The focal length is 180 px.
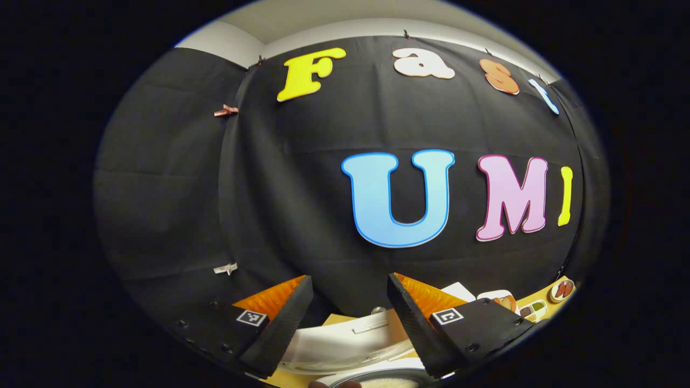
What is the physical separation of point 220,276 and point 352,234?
57.1cm

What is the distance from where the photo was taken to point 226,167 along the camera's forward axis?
1.868 feet

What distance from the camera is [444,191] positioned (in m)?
0.424

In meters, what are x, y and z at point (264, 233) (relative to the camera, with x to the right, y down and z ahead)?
(-0.295, 0.155, 0.572)

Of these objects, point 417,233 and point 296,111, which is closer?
point 417,233

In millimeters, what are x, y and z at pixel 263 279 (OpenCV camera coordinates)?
(-335, 393, 576)

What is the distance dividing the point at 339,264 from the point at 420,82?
741 mm

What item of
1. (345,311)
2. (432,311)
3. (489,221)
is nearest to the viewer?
(432,311)

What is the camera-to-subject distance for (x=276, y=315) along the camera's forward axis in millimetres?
72

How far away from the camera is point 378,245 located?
0.475 metres

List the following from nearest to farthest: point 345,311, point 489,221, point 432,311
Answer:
1. point 432,311
2. point 489,221
3. point 345,311

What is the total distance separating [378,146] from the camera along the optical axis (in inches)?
18.53

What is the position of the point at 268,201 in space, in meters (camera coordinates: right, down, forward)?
(-0.270, 0.023, 0.562)

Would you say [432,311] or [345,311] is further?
[345,311]

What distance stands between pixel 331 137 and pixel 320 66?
0.397 m

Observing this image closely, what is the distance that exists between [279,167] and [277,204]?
0.473 ft

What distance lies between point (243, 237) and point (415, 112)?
78.9 centimetres

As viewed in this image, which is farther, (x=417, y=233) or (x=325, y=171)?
(x=325, y=171)

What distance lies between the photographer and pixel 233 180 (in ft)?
1.903

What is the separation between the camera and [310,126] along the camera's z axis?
0.523 metres

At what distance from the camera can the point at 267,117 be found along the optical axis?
565 mm

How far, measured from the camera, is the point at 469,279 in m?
0.392

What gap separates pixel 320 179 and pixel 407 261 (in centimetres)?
38.2
